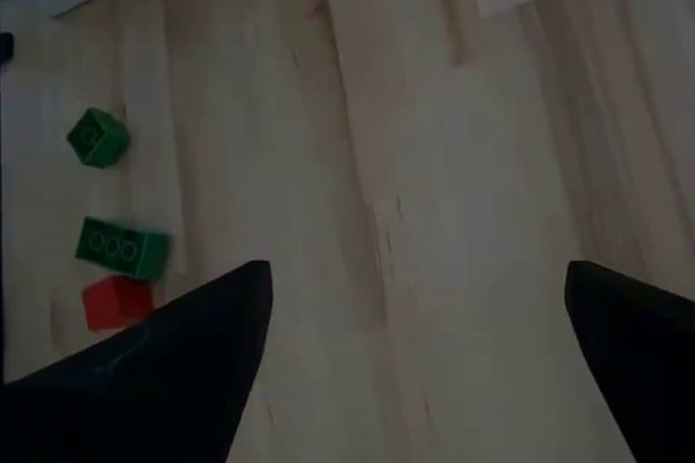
Suppose the long green studded brick at column 131, row 252 gets nudged to the right in the picture; would it end up more centred? -> yes
If grasping right here misses the long green studded brick at column 131, row 252, should the retry be further to the right or left in the camera view? -> left
